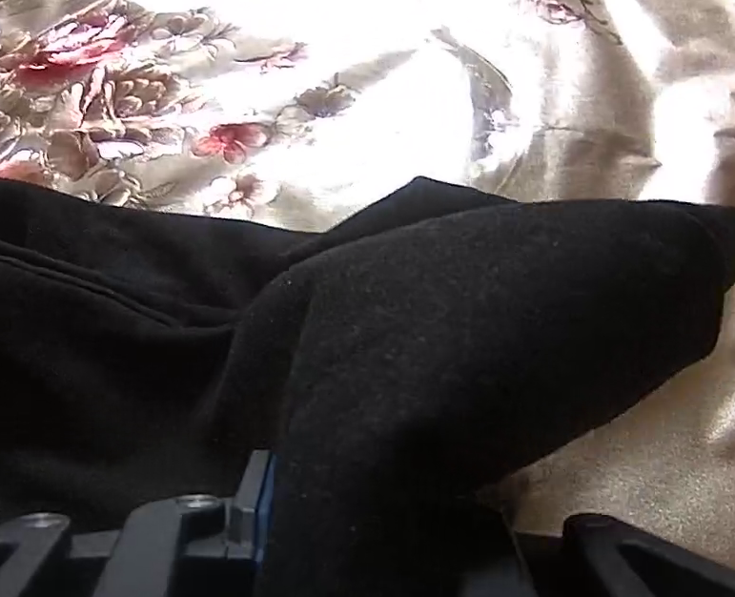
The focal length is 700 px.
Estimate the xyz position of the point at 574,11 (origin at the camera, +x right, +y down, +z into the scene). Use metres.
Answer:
(0.140, -0.189, 0.433)

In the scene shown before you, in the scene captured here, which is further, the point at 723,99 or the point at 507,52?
the point at 507,52

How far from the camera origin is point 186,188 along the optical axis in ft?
1.19

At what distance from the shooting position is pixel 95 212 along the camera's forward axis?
33.6 centimetres

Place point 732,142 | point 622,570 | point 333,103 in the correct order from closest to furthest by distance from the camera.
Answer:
point 622,570
point 732,142
point 333,103

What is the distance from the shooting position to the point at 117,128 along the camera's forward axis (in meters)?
0.41

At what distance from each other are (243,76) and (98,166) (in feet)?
0.34

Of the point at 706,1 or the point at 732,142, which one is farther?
the point at 706,1

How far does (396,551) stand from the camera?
9.2 centimetres

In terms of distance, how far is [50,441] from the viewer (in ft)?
0.76

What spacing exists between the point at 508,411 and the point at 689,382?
0.651 feet

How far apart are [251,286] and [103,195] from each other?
0.427 feet

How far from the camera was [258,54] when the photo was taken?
16.95 inches

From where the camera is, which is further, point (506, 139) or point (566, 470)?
point (506, 139)

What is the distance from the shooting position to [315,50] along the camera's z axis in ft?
1.40

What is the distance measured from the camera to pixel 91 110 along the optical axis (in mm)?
423

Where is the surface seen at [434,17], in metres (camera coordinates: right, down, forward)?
(0.046, -0.184, 0.442)

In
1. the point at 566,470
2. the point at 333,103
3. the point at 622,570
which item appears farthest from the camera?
the point at 333,103

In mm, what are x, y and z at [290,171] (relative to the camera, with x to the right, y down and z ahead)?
(-39, -65, 360)

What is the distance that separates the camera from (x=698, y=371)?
26.2 cm

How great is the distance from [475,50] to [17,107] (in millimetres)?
308

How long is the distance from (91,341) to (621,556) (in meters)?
0.22

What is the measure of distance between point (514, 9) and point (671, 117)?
141 millimetres
